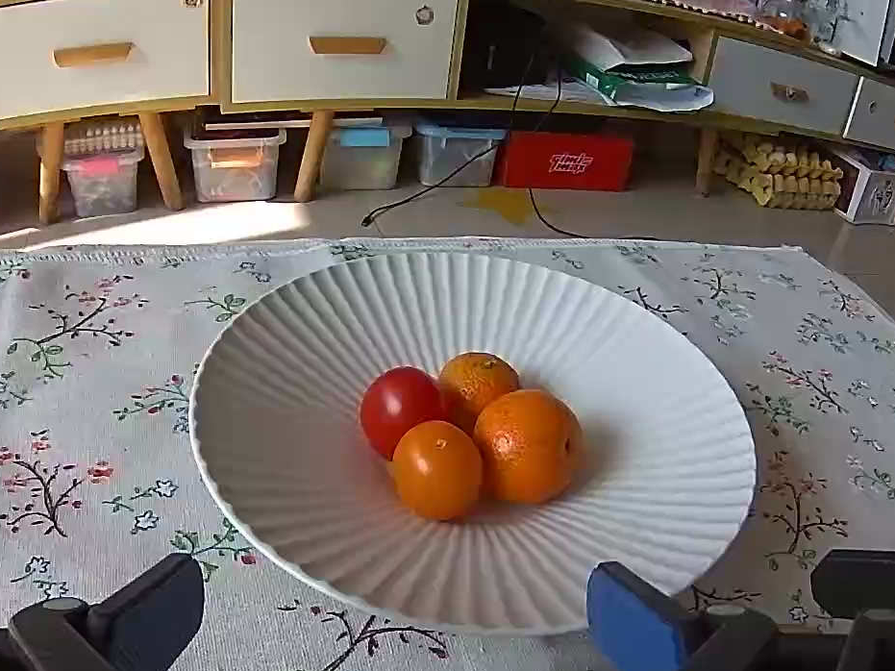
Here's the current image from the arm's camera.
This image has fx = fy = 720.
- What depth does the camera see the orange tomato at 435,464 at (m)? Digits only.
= 0.235
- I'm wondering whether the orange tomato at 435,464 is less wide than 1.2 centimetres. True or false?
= false
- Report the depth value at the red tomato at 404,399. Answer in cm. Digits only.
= 25.8
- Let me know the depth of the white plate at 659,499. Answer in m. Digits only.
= 0.244
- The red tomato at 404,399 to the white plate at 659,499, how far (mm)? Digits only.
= 99
